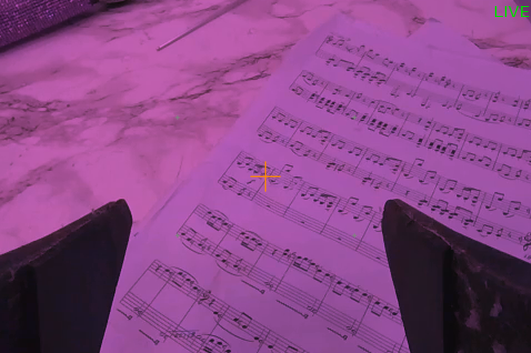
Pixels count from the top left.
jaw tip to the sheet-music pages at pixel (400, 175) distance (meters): 0.144
